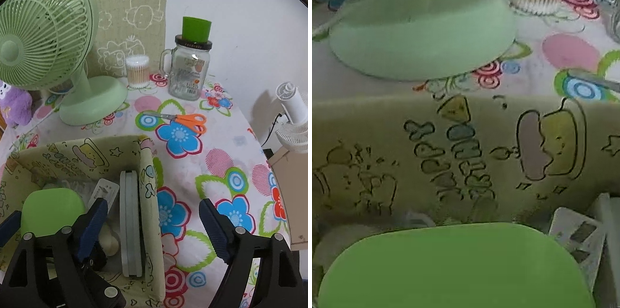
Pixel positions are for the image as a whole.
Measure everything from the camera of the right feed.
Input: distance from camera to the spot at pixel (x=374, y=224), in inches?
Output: approx. 7.2 in
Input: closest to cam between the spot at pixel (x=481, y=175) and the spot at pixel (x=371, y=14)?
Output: the spot at pixel (x=481, y=175)
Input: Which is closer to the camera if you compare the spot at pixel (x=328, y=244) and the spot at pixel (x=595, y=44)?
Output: the spot at pixel (x=328, y=244)
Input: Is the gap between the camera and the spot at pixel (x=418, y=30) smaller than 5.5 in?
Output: nope
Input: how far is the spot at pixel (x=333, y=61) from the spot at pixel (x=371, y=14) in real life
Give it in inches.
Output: approx. 2.1 in
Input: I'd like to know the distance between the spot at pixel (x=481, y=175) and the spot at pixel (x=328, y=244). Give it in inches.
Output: approx. 3.4 in
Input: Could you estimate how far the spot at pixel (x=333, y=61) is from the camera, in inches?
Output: approx. 11.7 in
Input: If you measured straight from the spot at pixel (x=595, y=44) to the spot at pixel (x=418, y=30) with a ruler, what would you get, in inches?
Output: approx. 6.6 in
